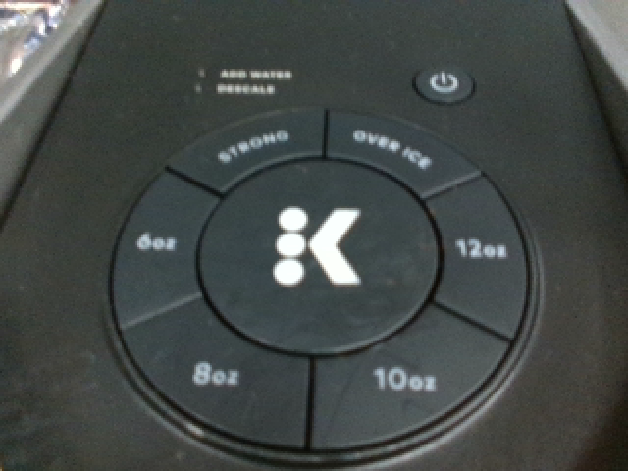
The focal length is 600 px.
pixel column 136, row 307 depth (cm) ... 9.1
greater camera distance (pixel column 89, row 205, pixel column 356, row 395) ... pixel column 89, row 205
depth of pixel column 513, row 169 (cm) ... 10.8
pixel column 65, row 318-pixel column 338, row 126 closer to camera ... pixel column 65, row 318
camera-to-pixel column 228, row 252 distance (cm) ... 9.7
